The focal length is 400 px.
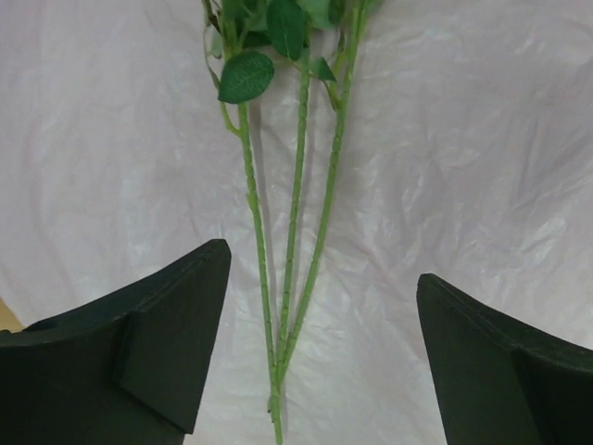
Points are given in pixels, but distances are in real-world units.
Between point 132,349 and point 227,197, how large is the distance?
0.215 meters

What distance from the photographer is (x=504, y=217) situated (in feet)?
0.798

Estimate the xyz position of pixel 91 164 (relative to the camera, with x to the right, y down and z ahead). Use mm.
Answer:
(-155, -44, 310)

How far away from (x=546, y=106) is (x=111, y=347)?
0.261m

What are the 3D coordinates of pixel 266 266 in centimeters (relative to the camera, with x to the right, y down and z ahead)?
(-2.1, 3.2, 29.0)

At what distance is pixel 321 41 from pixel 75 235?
23.7 cm

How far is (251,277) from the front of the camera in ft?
0.963

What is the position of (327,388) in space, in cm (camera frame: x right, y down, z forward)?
(2.3, 12.3, 29.4)

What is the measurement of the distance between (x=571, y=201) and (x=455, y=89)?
3.86 inches

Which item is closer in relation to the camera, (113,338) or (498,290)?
(113,338)

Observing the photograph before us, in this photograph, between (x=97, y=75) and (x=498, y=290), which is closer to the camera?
(x=498, y=290)

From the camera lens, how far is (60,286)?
1.085 feet

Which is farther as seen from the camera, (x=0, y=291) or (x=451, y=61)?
(x=0, y=291)

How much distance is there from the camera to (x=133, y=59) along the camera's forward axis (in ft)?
0.951

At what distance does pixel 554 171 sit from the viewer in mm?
232

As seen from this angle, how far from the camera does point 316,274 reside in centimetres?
28.2

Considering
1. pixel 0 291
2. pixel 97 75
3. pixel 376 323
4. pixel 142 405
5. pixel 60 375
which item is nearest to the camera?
pixel 60 375

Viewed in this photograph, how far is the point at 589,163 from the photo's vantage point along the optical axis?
0.736 ft

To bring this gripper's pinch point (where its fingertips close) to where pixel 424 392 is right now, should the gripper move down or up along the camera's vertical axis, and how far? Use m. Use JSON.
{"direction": "down", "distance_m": 0.099}

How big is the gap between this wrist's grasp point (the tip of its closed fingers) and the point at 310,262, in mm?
133

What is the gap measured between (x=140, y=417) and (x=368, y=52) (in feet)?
0.789

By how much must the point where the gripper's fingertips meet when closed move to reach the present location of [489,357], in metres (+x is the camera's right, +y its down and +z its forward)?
(0.032, 0.008, -0.069)

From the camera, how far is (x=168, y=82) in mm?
287

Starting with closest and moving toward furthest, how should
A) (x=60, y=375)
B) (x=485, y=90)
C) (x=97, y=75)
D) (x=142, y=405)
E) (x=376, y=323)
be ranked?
1. (x=60, y=375)
2. (x=142, y=405)
3. (x=485, y=90)
4. (x=376, y=323)
5. (x=97, y=75)

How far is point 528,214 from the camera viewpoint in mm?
239

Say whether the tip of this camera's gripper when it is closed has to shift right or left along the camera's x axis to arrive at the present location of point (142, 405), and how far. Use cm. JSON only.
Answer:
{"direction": "left", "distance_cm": 3.9}

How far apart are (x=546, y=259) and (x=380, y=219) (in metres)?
0.106
